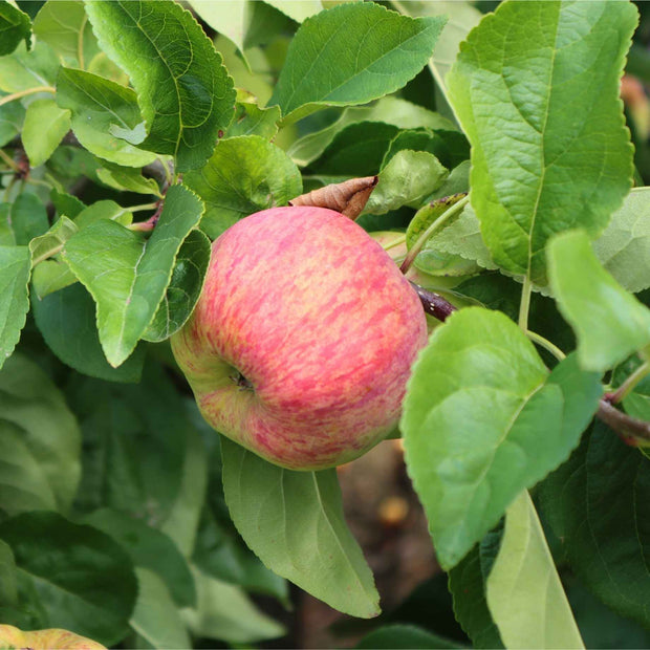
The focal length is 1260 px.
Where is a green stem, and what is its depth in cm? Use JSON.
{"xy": [431, 233], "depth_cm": 36.6}
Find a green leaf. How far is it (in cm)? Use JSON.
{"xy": [489, 423], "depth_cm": 30.7}
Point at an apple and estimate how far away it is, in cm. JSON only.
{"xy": [302, 339], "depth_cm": 33.6}
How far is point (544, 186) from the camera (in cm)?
34.3
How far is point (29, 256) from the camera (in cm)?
35.8
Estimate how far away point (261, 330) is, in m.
0.338
